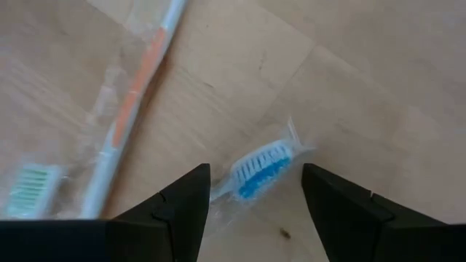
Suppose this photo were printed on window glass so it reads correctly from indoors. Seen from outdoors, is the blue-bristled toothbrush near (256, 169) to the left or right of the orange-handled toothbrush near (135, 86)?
Left.
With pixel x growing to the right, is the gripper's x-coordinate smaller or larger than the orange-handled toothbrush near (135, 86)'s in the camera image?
Larger.
